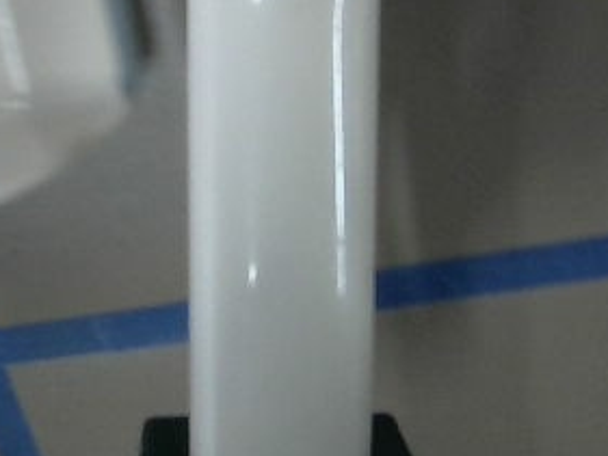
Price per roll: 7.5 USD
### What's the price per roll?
The price is 7.5 USD per roll.

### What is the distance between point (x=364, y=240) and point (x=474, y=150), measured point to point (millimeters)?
68 mm

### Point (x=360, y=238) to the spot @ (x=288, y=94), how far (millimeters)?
21 mm

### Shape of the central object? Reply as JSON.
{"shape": "long, straight-sided bar"}

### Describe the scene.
A glossy white object stands out in the middle of a close-up view, with dark gripper tips at the bottom edge. Behind it is a dull grey surface marked with blue strips, and another blurry white object sits in the upper left corner.

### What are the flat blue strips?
They look like strips of blue tape stuck on the surface.

